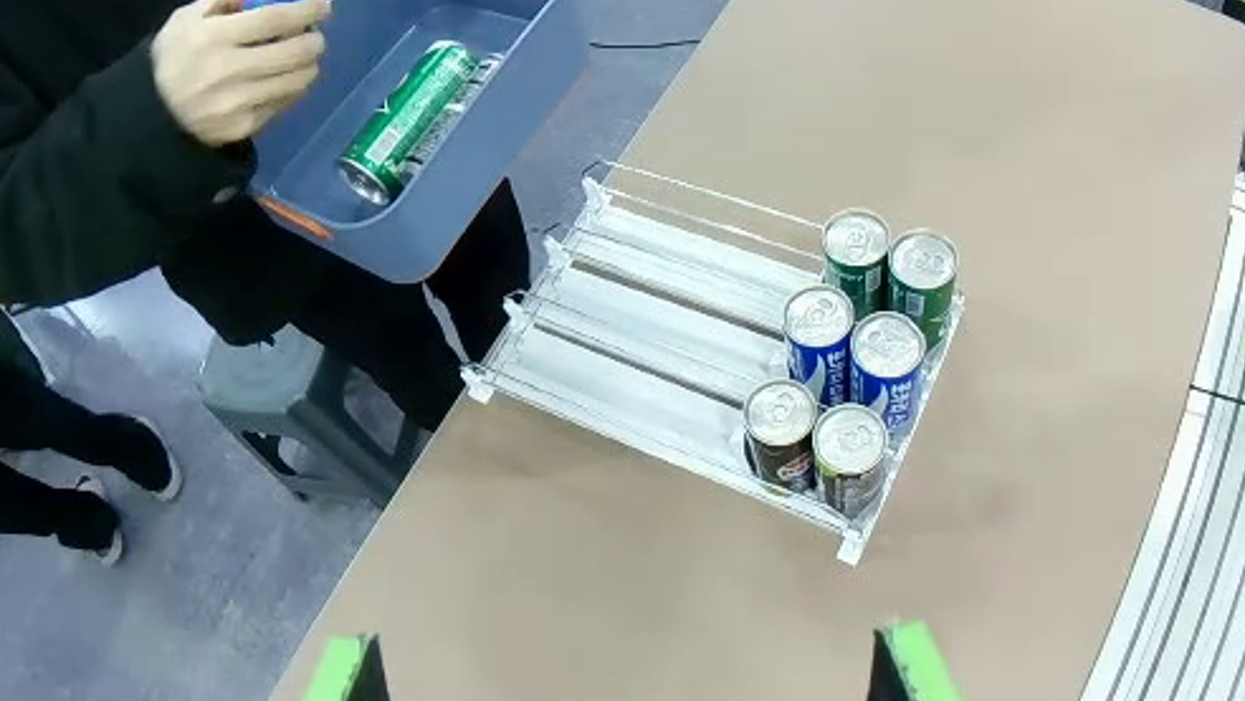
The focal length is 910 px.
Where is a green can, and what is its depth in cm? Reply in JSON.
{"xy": [383, 160], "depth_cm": 65.2}
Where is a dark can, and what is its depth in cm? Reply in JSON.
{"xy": [783, 408], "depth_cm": 63.2}
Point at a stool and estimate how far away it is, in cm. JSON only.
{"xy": [269, 393], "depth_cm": 147.6}
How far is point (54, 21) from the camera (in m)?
0.567
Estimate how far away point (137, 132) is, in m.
0.527
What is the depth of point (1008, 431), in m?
0.713
